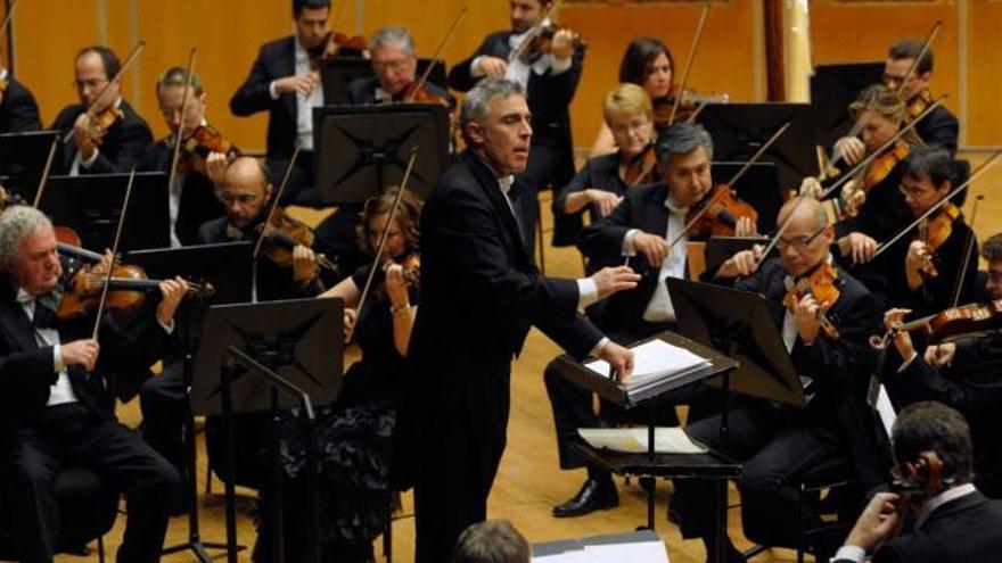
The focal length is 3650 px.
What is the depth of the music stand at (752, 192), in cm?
1257.0
